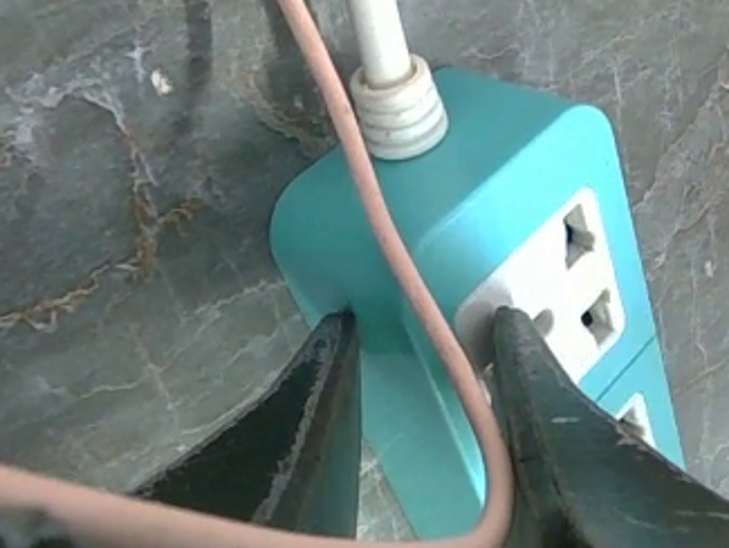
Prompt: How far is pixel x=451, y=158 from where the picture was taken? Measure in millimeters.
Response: Approximately 142 mm

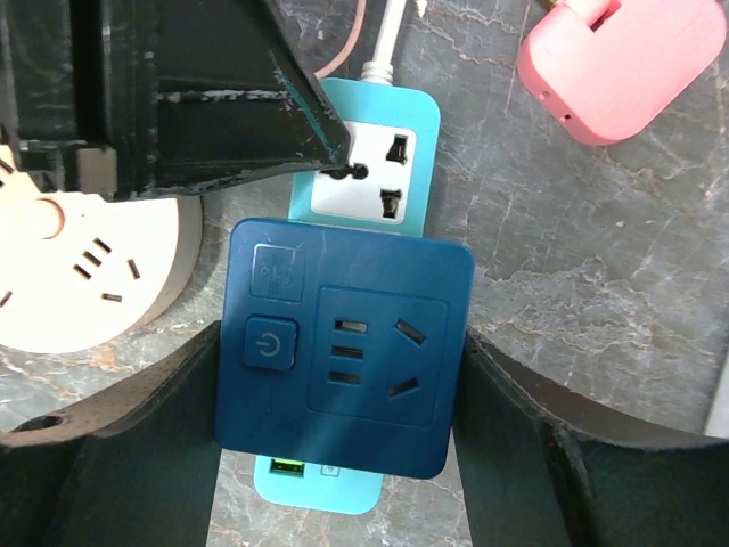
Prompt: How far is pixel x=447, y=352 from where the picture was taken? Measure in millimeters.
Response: Approximately 116 mm

